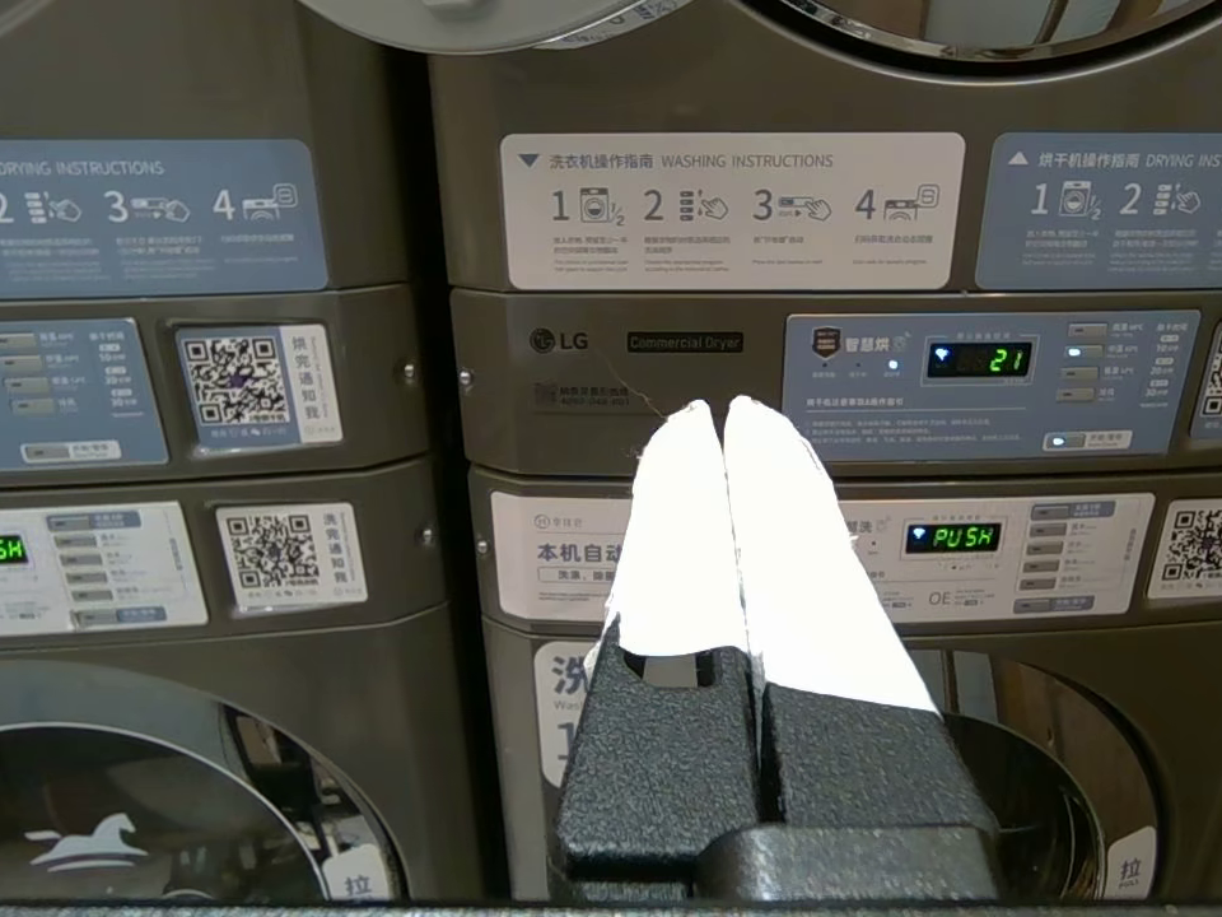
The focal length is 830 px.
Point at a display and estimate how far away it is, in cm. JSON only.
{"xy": [957, 361], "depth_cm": 54.2}
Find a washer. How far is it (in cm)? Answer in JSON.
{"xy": [148, 673], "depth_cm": 63.4}
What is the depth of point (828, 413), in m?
0.55
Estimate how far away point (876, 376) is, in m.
0.55
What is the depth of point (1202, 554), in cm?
62.8
